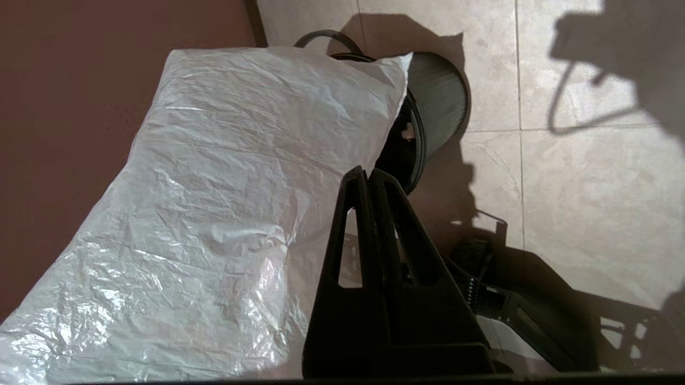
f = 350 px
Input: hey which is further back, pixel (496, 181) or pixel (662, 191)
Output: Pixel (496, 181)
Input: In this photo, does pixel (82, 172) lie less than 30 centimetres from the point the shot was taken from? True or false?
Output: False
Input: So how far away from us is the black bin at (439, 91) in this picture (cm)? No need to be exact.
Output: 57 centimetres
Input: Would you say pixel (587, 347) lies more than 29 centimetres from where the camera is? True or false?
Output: True
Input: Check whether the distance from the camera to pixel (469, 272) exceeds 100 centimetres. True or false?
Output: False
